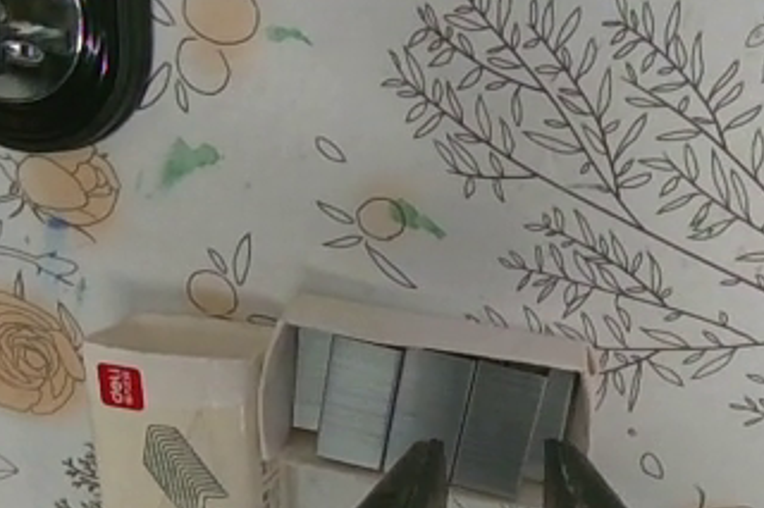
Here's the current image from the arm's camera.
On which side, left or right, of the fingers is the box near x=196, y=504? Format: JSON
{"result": "left"}

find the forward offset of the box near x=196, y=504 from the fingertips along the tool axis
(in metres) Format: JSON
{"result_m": 0.007}

